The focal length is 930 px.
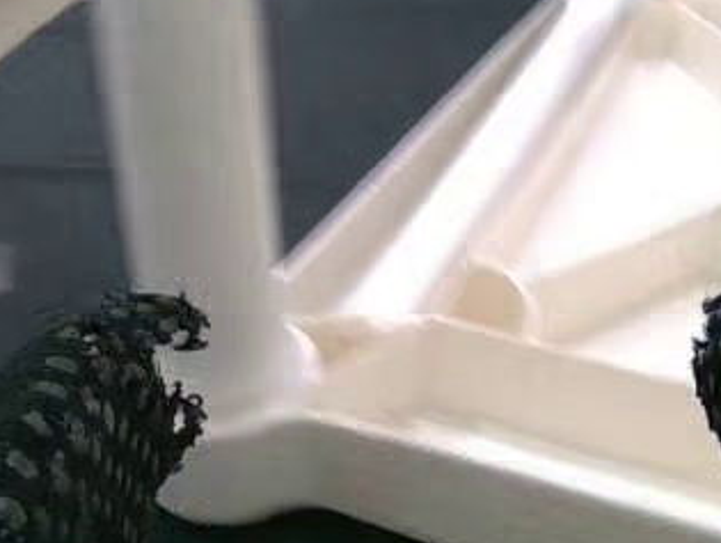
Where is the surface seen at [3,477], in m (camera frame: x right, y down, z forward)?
(-0.026, 0.015, 0.068)

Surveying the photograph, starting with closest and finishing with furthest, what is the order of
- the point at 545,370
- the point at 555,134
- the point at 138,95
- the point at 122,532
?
the point at 122,532
the point at 138,95
the point at 545,370
the point at 555,134

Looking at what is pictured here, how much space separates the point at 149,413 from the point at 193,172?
125 mm

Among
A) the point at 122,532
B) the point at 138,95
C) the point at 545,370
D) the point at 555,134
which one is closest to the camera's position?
the point at 122,532

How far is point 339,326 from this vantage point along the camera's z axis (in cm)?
27.2

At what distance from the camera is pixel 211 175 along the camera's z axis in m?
0.210

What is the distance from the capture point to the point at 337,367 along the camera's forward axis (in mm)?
262

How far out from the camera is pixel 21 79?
0.568 m

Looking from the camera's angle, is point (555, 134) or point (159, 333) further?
point (555, 134)

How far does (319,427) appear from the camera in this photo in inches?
9.44

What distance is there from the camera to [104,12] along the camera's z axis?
0.196 metres

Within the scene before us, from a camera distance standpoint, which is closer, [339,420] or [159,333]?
[159,333]

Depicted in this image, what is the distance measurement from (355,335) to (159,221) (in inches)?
3.07

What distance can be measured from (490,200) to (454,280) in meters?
0.052

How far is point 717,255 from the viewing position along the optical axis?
342 mm

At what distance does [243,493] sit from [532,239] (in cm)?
16.3

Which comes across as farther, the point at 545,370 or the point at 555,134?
the point at 555,134

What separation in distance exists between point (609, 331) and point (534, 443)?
0.057 meters

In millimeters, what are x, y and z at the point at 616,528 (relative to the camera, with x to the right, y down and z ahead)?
(60, 60, 217)

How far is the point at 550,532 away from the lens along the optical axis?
0.225 metres

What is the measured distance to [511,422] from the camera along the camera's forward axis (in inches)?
10.91

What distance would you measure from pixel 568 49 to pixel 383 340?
0.816 ft

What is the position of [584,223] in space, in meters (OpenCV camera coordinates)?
(0.090, -0.019, 0.374)
